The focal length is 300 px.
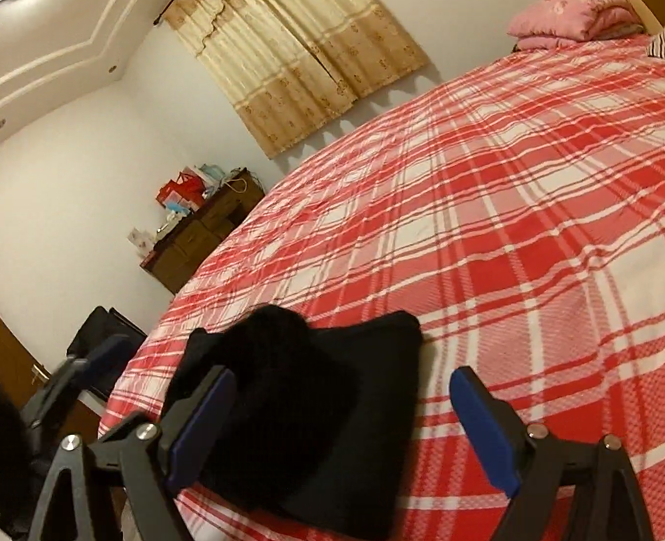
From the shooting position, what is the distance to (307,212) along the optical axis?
23.97 inches

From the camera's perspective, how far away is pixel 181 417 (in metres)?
0.07

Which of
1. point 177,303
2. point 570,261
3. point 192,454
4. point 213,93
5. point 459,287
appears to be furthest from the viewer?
point 213,93

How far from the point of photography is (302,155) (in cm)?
236.4

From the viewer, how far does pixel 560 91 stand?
326 mm

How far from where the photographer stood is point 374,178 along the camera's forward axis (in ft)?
1.66

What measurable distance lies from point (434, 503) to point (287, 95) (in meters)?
2.40

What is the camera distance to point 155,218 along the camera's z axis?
221.8 cm

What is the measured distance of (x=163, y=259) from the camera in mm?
1912

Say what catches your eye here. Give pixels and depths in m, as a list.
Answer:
- red-and-white plaid bed (520, 208): 0.209 m
- black pants (329, 423): 0.157 m

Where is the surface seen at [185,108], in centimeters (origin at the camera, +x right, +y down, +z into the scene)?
(-138.9, -154.8, 228.2)

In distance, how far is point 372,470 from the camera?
12.3 centimetres

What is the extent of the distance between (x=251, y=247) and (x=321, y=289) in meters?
0.42

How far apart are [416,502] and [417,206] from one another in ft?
0.96

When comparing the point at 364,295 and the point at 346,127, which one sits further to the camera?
the point at 346,127

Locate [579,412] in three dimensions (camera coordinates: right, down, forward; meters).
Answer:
(0.104, 0.058, 0.083)

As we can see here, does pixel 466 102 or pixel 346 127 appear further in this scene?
pixel 346 127

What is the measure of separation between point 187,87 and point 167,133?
0.58 m
